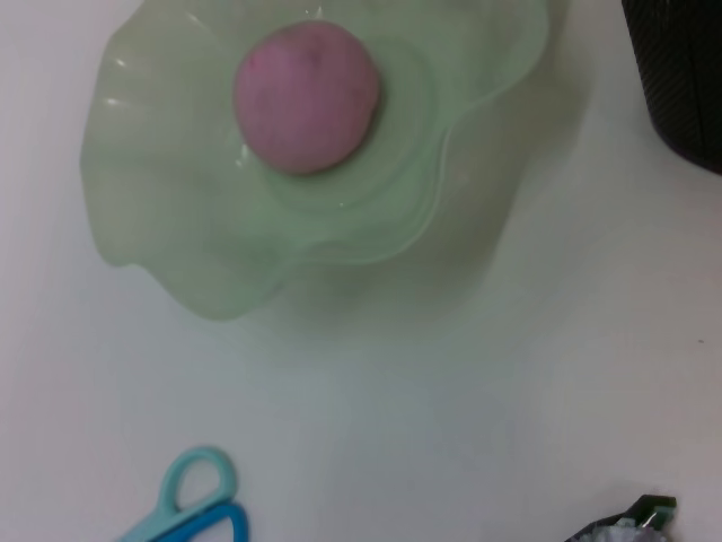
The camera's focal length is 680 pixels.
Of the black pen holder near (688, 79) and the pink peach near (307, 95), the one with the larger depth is the pink peach.
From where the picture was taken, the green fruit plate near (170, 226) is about 0.298 m away.
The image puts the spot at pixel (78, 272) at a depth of 0.376 m.
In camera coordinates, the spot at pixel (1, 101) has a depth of 0.490 m.
